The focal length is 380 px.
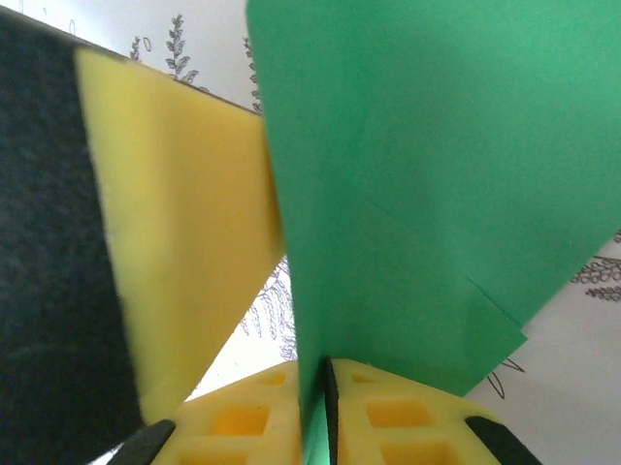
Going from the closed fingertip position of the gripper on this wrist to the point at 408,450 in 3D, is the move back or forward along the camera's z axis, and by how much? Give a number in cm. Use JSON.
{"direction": "back", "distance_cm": 3.6}

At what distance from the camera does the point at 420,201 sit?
0.081 m

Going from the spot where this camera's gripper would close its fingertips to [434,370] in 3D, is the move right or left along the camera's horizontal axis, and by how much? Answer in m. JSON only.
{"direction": "right", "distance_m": 0.026}

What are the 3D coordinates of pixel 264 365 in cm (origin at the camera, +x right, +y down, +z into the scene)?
(-1.4, 3.9, 11.1)

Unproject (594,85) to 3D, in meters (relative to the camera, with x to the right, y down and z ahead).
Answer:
(0.050, -0.026, 0.066)

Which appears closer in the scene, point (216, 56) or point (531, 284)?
point (531, 284)

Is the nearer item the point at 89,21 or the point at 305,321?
the point at 305,321

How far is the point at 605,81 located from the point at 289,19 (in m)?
0.057

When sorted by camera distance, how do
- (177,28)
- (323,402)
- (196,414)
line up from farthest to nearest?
(177,28) > (323,402) > (196,414)

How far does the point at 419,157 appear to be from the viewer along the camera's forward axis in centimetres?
8.0

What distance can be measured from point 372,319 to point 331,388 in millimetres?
20

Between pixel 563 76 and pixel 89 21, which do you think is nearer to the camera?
pixel 563 76

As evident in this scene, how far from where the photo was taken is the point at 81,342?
0.032 m

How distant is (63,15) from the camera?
0.142 meters

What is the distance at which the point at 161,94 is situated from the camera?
0.097 feet

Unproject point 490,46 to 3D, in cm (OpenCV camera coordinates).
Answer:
(3.4, -3.5, 7.1)

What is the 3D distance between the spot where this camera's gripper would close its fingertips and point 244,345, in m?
0.031

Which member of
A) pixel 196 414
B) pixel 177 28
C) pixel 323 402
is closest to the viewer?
pixel 196 414

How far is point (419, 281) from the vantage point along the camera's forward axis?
0.084 m

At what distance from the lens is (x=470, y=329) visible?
81 mm

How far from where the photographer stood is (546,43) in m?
0.068

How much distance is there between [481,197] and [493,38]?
30mm

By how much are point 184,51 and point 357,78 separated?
0.214ft

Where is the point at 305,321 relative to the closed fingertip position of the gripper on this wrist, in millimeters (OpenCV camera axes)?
(-3, -17, -14)

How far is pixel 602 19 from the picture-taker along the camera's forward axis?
0.211 feet

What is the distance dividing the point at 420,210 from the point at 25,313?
0.070m

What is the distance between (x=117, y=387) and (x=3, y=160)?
0.073 feet
